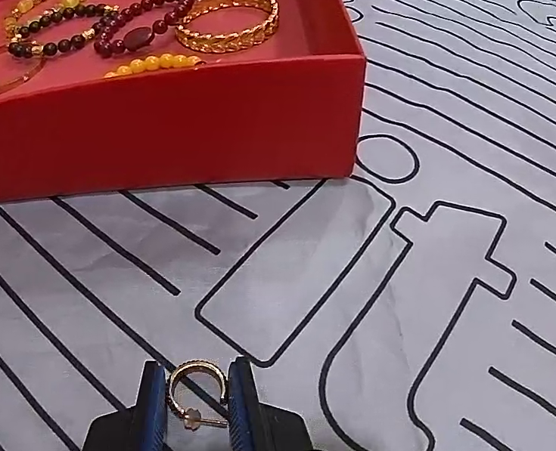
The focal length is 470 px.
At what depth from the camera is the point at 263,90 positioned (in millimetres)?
133

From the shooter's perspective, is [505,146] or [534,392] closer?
[534,392]

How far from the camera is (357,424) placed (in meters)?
0.117

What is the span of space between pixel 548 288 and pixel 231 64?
0.407 feet

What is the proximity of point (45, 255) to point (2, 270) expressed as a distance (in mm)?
18

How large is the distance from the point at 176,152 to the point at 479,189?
0.364 feet

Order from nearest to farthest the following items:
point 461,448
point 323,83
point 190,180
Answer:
point 461,448 < point 323,83 < point 190,180

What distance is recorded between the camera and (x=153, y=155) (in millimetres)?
151

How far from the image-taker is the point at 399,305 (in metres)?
0.138

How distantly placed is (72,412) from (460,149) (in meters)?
0.169

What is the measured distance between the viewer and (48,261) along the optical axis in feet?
0.487

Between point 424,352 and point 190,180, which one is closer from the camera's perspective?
point 424,352

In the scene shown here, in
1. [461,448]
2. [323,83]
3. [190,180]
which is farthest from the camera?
[190,180]

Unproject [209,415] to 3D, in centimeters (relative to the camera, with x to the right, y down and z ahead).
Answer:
(-1.8, 5.2, 11.9)

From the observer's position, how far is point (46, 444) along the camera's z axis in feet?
0.365

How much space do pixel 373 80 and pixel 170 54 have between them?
96 mm

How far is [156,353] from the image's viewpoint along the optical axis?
12.9 cm

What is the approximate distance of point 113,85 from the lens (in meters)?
0.126

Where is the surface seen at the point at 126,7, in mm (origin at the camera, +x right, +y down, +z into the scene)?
(-91, -141, 266)

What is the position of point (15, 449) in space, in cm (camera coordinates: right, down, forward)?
(-7.5, 6.5, 10.9)

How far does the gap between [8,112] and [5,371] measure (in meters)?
0.083

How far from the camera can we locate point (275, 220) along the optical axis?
15.7cm

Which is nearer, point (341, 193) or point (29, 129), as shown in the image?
point (29, 129)
